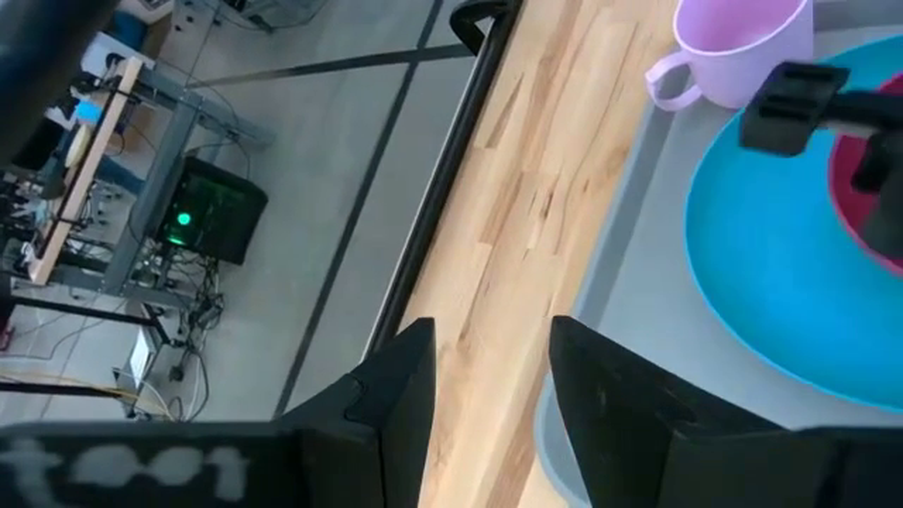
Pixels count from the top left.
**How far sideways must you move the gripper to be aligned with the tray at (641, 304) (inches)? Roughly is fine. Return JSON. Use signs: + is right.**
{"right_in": 6}

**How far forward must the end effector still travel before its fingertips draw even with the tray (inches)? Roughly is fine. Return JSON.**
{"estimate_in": 10}

